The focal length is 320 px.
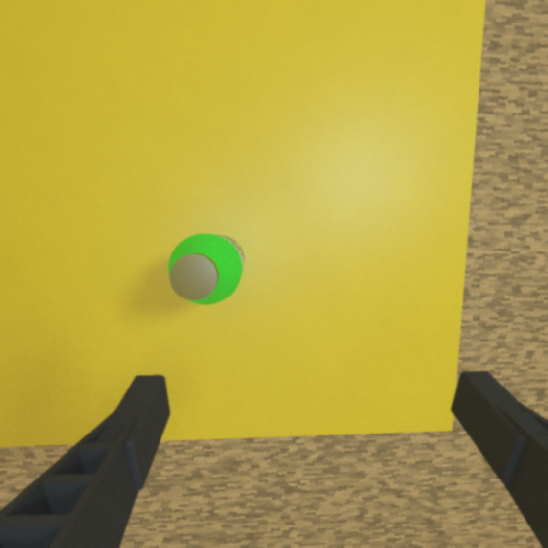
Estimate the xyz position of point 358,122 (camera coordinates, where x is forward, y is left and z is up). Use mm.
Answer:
(372, -99, 178)

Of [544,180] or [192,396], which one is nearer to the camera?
[192,396]

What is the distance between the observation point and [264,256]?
381mm

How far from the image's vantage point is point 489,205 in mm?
1127

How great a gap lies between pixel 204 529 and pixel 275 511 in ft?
0.90

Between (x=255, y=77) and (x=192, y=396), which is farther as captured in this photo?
(x=192, y=396)

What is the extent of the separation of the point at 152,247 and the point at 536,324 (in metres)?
1.42

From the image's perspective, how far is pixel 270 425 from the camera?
15.98 inches

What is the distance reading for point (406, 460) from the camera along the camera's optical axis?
1215mm

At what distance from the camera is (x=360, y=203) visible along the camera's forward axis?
0.38m

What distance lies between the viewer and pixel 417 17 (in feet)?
1.19

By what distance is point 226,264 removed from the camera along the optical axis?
9.29 inches

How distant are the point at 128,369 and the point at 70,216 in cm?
19.0

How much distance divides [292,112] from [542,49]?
1282 mm

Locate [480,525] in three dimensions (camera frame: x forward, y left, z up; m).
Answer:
(1.272, -0.830, -1.007)

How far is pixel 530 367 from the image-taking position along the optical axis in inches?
47.64
